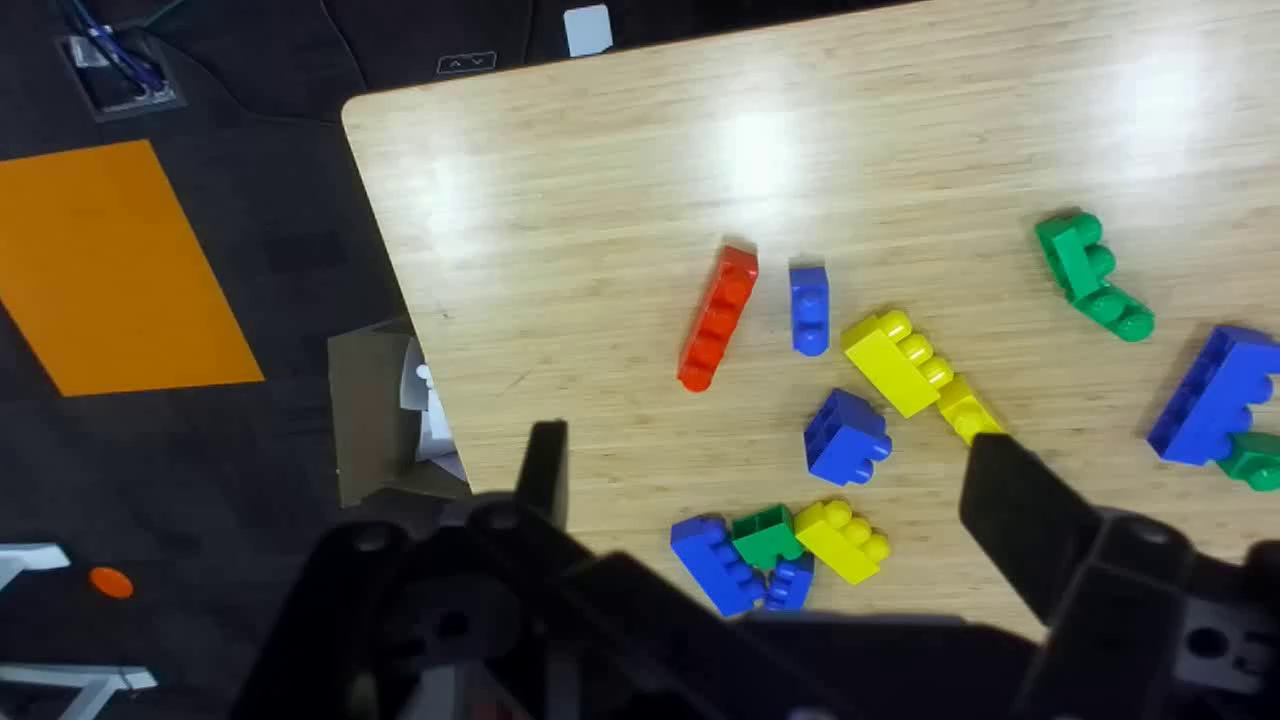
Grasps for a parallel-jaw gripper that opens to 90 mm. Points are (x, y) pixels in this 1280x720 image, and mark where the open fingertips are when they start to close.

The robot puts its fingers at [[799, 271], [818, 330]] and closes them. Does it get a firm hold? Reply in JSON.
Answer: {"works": false, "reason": "finger_hits_object"}

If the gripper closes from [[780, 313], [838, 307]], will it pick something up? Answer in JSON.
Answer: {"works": true}

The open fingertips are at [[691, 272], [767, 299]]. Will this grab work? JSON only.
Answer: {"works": true}

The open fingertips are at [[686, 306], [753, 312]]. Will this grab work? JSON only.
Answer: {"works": true}

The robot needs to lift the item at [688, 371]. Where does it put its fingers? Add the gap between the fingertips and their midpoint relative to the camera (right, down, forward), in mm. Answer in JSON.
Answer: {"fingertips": [[689, 309], [741, 326]], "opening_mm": 51, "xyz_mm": [71, -42, 680]}

